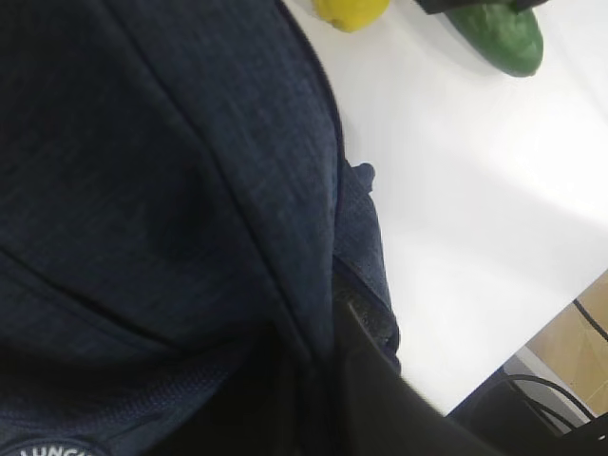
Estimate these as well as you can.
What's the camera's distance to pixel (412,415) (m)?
0.071
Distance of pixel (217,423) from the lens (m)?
0.069
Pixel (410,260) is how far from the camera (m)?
0.319
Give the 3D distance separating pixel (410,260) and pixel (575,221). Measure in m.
0.137
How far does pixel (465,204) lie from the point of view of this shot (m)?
0.324
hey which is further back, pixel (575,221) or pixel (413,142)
pixel (575,221)
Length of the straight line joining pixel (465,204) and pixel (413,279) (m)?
0.063
